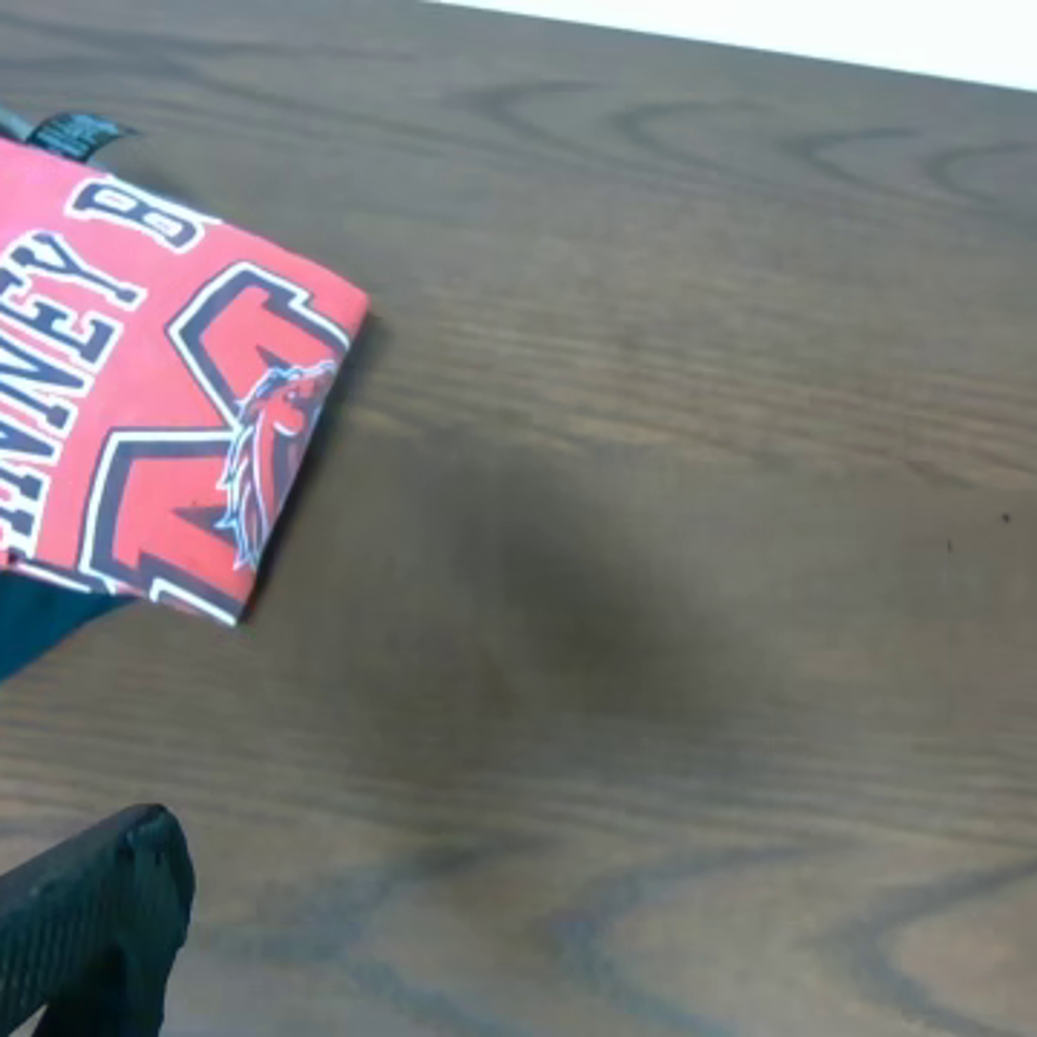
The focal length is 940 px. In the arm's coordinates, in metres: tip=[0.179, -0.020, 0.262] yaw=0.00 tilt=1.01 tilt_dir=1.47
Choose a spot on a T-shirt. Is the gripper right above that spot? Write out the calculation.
T-shirt: at (21, 358)
Going straight down, the gripper lands at: (496, 1016)
Error right in the picture ≈ -0.185 m
Error up in the picture ≈ 0.194 m
Picture right, in the arm's axes = (cos(yaw), sin(yaw)) = (cos(0.00), sin(0.00)) = (1.000, 0.000)
Picture up, in the arm's axes = (-sin(yaw), cos(yaw)) = (0.000, 1.000)
Move = error right · picture right + error up · picture up = -0.185 · (1.000, 0.000) + 0.194 · (0.000, 1.000) = (-0.185, 0.194) m
New position = tip + move = (0.179, -0.020) + (-0.185, 0.194) = (-0.006, 0.174) m
Length of the move = √((-0.185)² + 0.194²) = 0.268 m
Lined up (within 0.02 m)? 0.268 ≥ 0.02, so no
